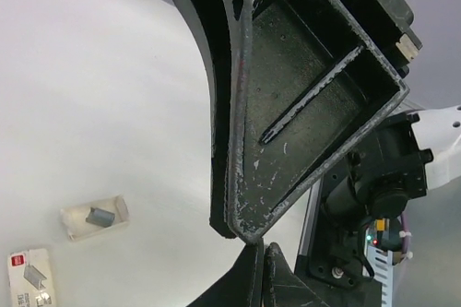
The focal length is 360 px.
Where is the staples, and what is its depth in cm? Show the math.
Position in the image: (97, 218)
Edges: (89, 214), (113, 222)
Size in pixels = √((113 - 89)² + (222 - 214)²) = 25 px
Real size ≈ 2.4 cm
Depth = focal length · real size / size in pixels = 360 · 2.4 / 25 = 34.6 cm
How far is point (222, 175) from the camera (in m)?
0.155
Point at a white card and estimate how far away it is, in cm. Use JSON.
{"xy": [30, 279], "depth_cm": 29.0}
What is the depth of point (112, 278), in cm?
33.0
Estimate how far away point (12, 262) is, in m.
0.291
